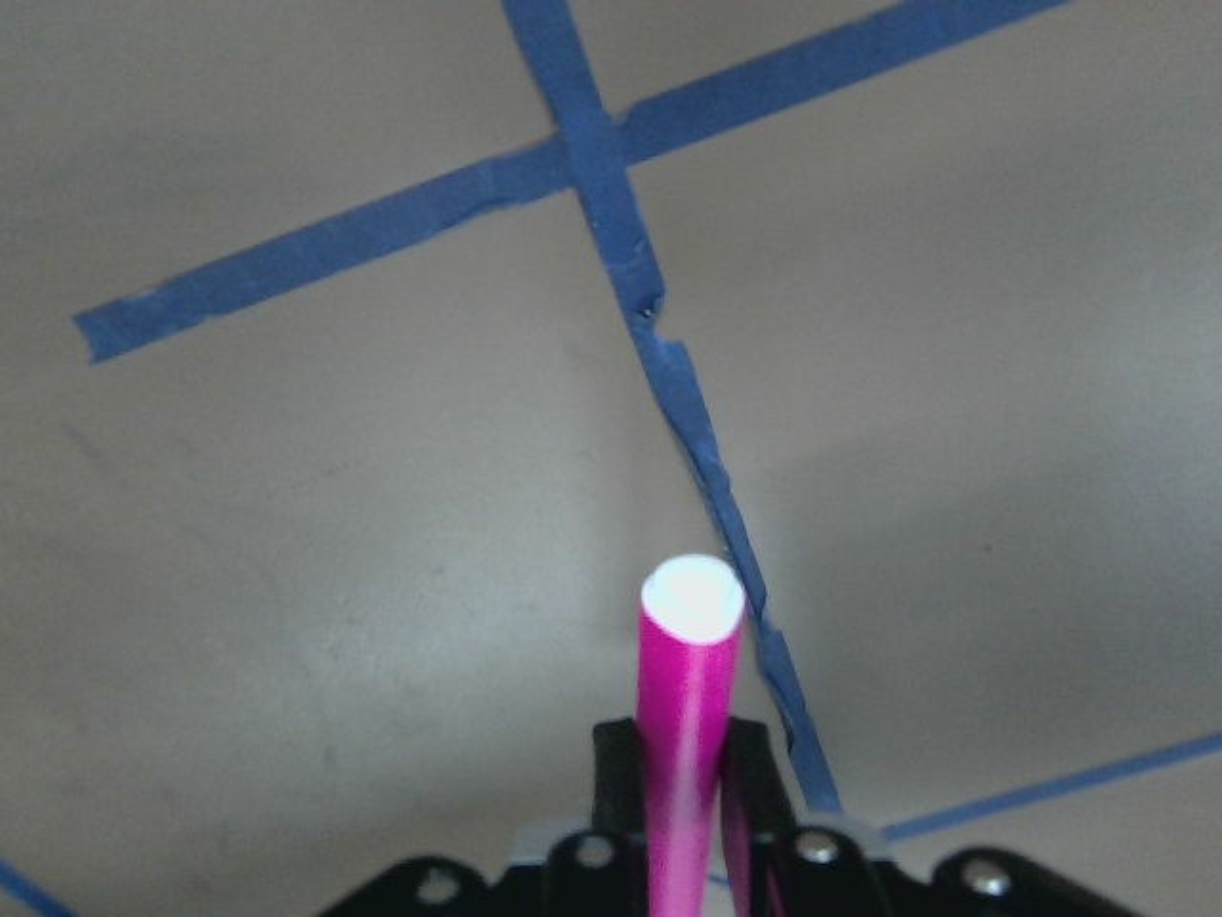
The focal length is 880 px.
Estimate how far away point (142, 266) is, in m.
0.164
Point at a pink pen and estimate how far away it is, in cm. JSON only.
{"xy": [694, 600], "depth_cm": 12.9}
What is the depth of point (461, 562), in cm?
21.0
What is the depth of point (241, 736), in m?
0.237
